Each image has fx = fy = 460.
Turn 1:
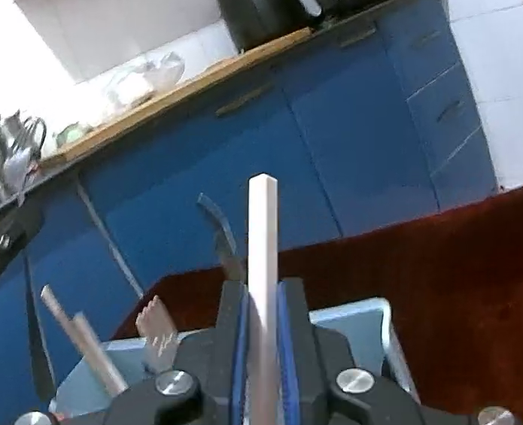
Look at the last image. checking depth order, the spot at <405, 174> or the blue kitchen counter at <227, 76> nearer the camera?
blue kitchen counter at <227, 76>
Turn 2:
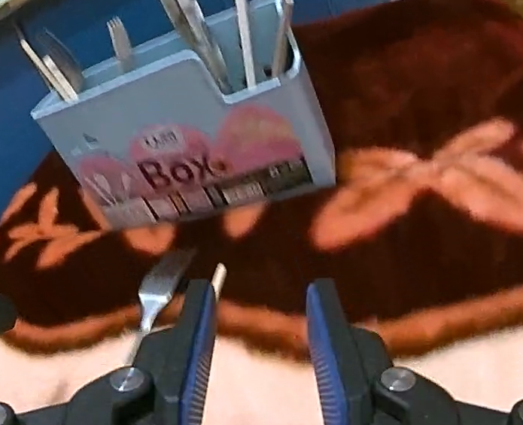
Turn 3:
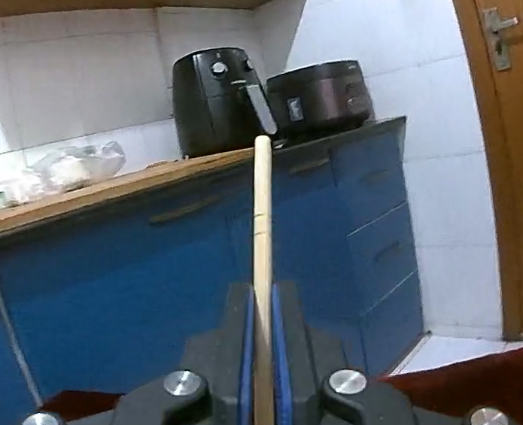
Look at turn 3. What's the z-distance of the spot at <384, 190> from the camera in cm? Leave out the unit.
137.2
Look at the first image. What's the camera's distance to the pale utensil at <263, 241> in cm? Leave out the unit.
12.8
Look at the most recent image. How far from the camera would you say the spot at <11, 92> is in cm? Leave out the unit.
106.4
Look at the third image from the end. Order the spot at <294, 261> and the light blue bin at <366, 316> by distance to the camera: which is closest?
light blue bin at <366, 316>
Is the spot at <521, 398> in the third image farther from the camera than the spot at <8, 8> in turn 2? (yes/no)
no
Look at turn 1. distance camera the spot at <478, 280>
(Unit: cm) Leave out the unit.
34.0
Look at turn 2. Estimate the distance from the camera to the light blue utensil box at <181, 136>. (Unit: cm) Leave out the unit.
28.6
